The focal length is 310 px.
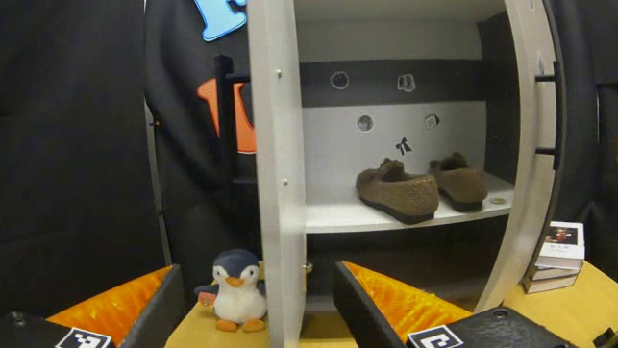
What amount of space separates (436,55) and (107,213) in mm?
1068

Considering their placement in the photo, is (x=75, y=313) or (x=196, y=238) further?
(x=196, y=238)

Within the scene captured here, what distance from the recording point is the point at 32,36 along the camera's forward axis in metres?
0.439

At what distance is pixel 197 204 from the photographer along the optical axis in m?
1.086

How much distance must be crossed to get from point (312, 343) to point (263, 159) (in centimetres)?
55.0

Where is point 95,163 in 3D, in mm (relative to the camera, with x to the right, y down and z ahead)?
(-613, -14, 736)

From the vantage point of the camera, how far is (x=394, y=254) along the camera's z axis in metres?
0.701

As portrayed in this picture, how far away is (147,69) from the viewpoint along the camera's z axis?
0.894 metres

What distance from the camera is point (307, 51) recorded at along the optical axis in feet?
2.247

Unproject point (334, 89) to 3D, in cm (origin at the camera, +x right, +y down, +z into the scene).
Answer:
(6.6, -22.7, 71.2)

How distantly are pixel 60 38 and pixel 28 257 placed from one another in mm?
657

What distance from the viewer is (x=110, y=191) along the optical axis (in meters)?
0.799

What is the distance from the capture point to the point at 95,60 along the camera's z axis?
67.1 cm

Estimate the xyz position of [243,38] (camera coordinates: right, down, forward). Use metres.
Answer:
(-0.215, -0.520, 0.934)

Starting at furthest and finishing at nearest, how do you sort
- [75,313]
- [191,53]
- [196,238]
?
[196,238] > [191,53] > [75,313]

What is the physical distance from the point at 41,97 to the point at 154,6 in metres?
0.587

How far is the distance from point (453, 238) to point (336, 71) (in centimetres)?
57.3

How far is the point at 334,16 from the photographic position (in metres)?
0.625

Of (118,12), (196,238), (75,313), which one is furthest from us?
(196,238)

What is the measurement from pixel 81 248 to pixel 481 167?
45.27 inches

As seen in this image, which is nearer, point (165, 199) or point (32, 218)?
point (32, 218)

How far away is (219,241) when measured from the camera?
1.134 meters

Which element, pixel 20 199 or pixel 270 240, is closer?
pixel 270 240
